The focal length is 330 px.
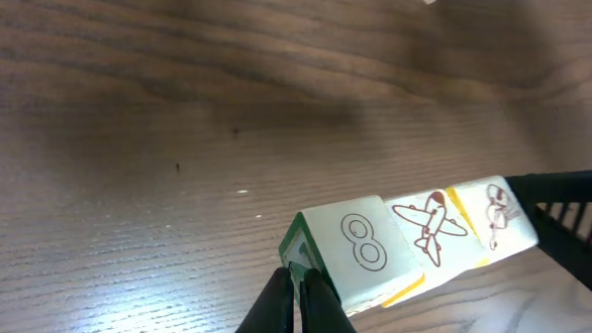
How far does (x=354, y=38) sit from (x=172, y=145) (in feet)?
0.469

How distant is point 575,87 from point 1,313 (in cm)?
49.3

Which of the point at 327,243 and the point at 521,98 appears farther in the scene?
the point at 521,98

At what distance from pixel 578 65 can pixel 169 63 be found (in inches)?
16.07

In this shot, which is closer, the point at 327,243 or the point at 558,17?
the point at 327,243

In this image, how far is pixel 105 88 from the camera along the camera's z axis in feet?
0.548

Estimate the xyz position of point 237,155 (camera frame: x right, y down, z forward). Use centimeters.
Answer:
(-3.4, -0.6, 19.3)

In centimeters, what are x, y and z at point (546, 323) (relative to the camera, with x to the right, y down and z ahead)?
(24.3, 15.3, 31.2)

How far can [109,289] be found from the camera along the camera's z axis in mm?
164

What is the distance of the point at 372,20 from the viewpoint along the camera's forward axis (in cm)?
23.7

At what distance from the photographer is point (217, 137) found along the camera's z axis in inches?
7.43

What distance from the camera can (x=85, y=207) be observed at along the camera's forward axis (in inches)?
6.35

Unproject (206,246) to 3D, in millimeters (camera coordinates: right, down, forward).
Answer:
(-50, 45, 184)

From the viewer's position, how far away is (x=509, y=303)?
29.1 centimetres

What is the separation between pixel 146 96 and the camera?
175 mm

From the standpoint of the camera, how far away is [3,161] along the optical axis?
149 millimetres

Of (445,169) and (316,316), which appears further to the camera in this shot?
(445,169)

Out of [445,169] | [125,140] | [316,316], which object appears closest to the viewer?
[316,316]

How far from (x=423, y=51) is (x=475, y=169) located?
10.7 cm

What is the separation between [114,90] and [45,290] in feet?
0.334

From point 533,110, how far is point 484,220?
254mm

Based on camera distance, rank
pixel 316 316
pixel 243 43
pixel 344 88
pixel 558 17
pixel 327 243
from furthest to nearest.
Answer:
pixel 558 17 → pixel 344 88 → pixel 243 43 → pixel 327 243 → pixel 316 316

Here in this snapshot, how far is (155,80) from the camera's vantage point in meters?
0.177
